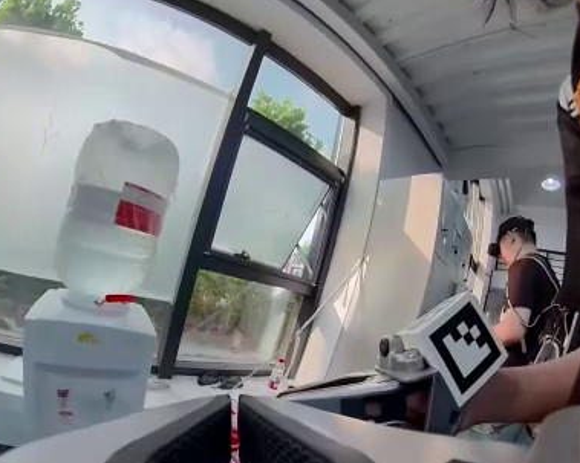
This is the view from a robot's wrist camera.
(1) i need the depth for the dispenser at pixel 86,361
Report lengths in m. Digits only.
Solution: 0.315
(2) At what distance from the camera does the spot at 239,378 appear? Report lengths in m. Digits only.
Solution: 1.204
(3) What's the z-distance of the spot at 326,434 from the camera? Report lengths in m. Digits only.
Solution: 0.062
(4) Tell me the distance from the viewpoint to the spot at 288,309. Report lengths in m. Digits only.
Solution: 1.656
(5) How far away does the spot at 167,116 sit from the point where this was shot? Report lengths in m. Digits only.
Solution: 1.080
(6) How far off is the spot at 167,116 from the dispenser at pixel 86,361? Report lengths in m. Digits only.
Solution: 1.192
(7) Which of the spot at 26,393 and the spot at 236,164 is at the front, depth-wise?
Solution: spot at 26,393
